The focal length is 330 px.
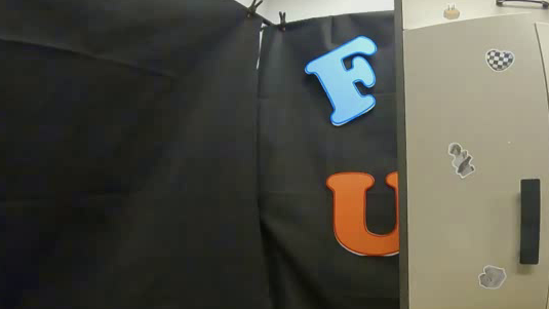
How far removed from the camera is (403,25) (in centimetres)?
56.4

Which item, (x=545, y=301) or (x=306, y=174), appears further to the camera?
(x=306, y=174)

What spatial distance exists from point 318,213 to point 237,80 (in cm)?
58.8

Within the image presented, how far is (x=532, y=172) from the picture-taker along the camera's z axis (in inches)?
14.33

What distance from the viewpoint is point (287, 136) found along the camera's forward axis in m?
1.17

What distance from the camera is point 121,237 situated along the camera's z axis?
78.5 cm

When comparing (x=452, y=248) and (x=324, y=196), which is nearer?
(x=452, y=248)

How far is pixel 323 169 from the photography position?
1.11m

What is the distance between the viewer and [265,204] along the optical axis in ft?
3.83

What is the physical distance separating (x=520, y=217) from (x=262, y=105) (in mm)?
987

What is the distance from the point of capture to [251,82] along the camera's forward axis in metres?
1.18

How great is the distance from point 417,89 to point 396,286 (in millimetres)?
776

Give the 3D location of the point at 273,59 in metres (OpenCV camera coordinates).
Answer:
(-0.026, -0.414, 1.235)

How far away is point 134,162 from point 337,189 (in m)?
0.65

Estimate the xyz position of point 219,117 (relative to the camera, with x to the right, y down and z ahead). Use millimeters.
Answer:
(-186, -135, 1063)

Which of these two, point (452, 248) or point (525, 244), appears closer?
point (525, 244)

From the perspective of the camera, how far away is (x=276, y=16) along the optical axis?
129.0 cm

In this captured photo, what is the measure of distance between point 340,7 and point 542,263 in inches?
65.71

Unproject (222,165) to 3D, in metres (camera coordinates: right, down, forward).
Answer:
(-0.171, 0.038, 1.052)

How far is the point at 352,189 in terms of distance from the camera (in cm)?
105.3

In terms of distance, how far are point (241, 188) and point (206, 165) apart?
0.16 m
